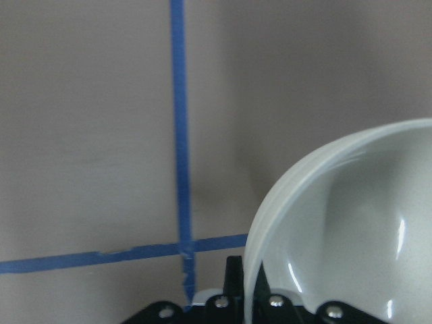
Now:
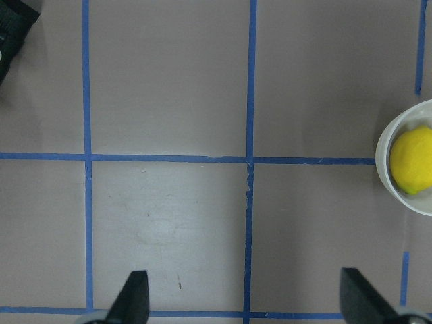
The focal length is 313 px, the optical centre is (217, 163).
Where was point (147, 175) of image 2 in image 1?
out of view
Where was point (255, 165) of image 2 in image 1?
[197, 255]
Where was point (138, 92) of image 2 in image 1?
out of view
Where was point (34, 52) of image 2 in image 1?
out of view
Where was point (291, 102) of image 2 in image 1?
[252, 130]
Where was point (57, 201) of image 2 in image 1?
out of view
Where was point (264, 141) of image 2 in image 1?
[209, 208]
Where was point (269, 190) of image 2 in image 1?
hidden
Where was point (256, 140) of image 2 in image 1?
[193, 209]
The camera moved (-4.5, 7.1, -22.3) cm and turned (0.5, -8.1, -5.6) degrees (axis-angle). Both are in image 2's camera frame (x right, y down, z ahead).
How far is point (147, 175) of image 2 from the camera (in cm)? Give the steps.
In image 1: out of view, so can't triangulate
Estimated depth ≈ 46.7 cm
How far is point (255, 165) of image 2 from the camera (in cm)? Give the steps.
In image 1: (197, 255)
Lens distortion: small
With the camera's turn undone = (197, 255) rotated by (-0.5, 8.1, 5.6) degrees = (232, 258)
Parallax in y = 258 - 165 = 93 px
Pixels from centre = 258 - 163 = 95 px
Depth = (focal length · move down - pixels from centre · move ahead) / parallax = (313 · 7.1 - 95 · (-22.3)) / 93 = (2222.3 - (-2118.5)) / 93 = 4340.8 / 93 = 46.7 cm
